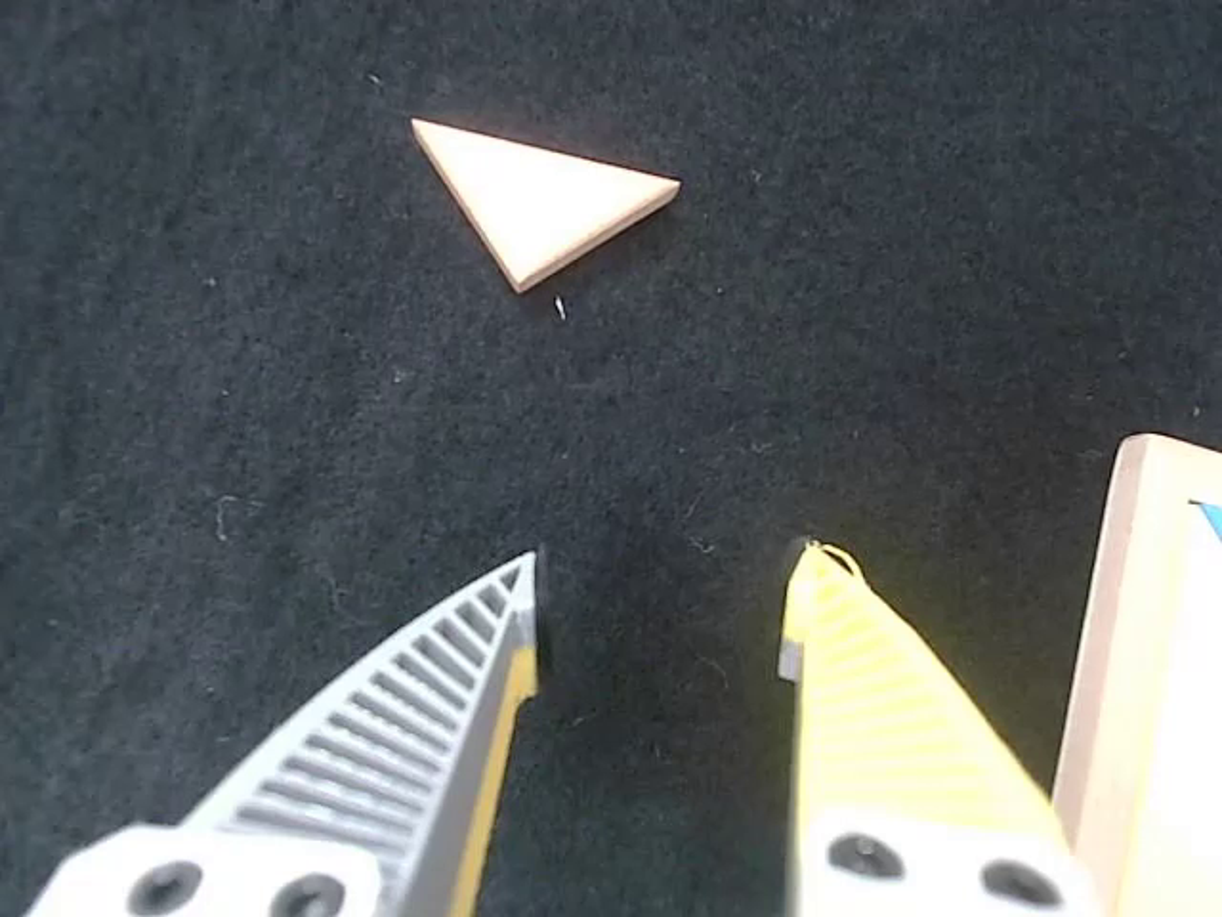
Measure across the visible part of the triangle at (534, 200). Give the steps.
Actual size ~ 2.6 cm
Edge pixels: (514, 288), (546, 149)
Apparent size = sqrt((546 - 514)**2 + (288 - 149)**2) = 143 px
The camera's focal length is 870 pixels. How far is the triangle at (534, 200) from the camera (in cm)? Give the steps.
Depth = focal length * actual size / apparent size = 870 * 2.6 / 143 = 15.8 cm
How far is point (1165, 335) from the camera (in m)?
0.168
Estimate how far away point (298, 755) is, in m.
0.092
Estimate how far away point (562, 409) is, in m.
0.160
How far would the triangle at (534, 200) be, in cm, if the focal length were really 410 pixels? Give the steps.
Depth = focal length * actual size / apparent size = 410 * 2.6 / 143 = 7.5 cm
